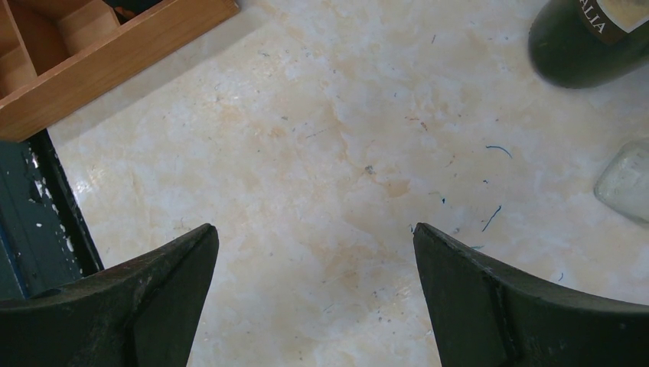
### From the camera's own point of view, is the wine bottle seen at 588,34 toward its right or left?
1) right
2) left
1)

### Which image direction, left or right, takes a centred tool away from the wine bottle seen at 588,34?
1) left
2) right
1)

